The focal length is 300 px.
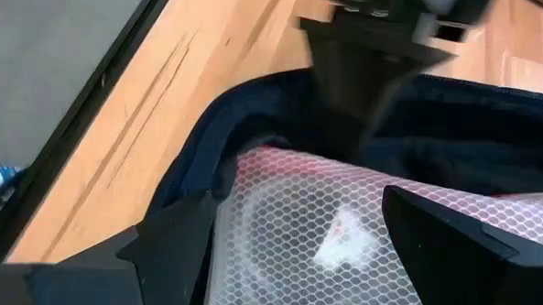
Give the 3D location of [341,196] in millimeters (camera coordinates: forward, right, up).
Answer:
(142, 33, -21)

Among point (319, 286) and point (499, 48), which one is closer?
point (319, 286)

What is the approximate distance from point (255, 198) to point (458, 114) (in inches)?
5.48

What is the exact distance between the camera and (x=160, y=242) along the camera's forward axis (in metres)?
0.07

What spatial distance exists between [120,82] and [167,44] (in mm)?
45

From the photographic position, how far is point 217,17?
232 mm

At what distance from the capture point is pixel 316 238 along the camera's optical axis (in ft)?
0.46

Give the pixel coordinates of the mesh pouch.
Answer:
(344, 230)

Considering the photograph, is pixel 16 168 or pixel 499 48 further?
pixel 499 48

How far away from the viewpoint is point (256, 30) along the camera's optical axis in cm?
23.0

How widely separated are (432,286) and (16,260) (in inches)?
7.82

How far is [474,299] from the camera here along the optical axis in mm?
66

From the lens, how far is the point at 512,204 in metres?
0.14

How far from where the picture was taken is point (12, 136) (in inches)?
7.20

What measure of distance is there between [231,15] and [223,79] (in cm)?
6.2

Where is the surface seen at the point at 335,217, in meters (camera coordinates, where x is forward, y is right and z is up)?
(0.141, 0.030, -0.031)

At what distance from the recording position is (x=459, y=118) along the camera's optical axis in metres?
0.19

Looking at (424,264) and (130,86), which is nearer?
(424,264)
